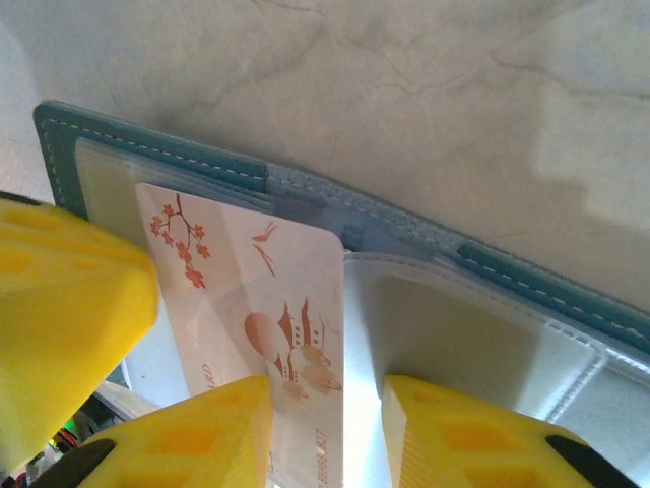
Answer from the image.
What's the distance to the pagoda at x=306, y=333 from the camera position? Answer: 3.3 inches
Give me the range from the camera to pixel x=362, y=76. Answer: 2.8 inches
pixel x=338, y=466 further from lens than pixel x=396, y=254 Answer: Yes
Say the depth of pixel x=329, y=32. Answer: 2.8 inches
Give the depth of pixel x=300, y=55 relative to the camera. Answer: 2.9 inches
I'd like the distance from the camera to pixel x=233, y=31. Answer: 3.1 inches
